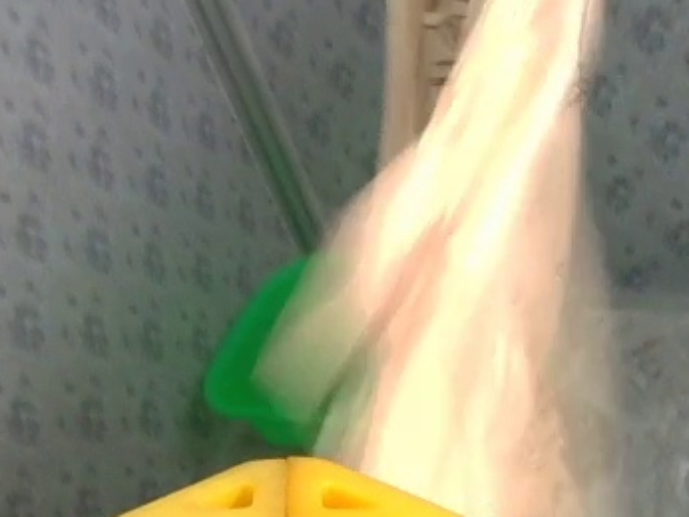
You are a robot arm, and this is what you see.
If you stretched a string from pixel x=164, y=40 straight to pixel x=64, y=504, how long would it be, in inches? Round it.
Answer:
20 inches.
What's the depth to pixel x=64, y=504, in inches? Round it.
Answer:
30 inches.
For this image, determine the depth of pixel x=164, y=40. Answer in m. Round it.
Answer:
0.88 metres.
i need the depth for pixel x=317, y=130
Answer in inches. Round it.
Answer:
40 inches.
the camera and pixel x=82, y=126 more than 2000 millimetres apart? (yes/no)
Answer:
No.
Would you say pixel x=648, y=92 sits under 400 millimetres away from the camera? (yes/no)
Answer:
No.
